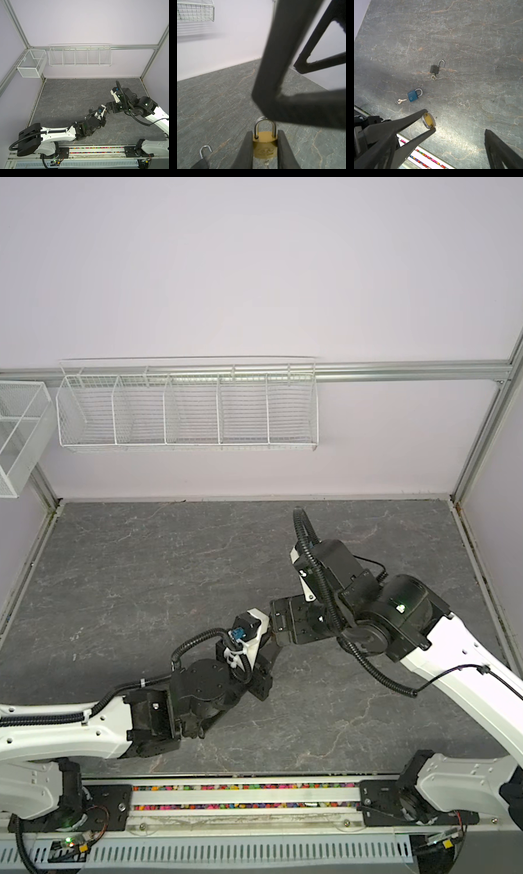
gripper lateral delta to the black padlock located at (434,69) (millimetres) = left 20
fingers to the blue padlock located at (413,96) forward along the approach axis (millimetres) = 254
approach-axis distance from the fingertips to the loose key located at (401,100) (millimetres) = 268
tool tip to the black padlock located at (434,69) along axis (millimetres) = 300
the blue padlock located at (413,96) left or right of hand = left
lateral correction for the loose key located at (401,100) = left
